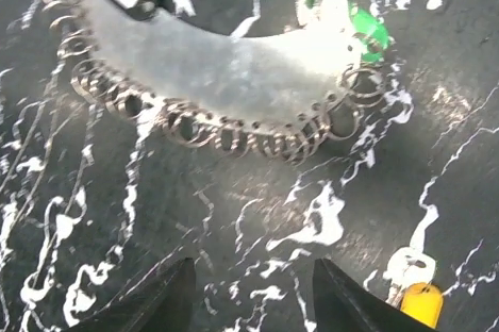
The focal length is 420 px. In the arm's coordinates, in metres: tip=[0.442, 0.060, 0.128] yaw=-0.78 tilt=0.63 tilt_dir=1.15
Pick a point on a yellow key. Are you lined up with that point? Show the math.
Yellow key: at (422, 299)
Going straight down, the gripper lands at: (300, 196)
Error right in the image: about 0.076 m
Error up in the image: about -0.058 m
Image right, in the arm's axes = (cos(yaw), sin(yaw)) = (cos(-0.78), sin(-0.78)) = (0.711, -0.703)
Image up, in the arm's axes = (-sin(yaw), cos(yaw)) = (0.703, 0.711)
Move = error right * image right + error up * image up = 0.076 * (0.711, -0.703) + (-0.058) * (0.703, 0.711) = (0.013, -0.095) m
Target = tip + move = (0.442, 0.060) + (0.013, -0.095) = (0.455, -0.035) m
Distance to move = sqrt(0.013^2 + (-0.095)^2) = 0.096 m
Lined up (within 0.02 m)? 0.096 >= 0.02, so no
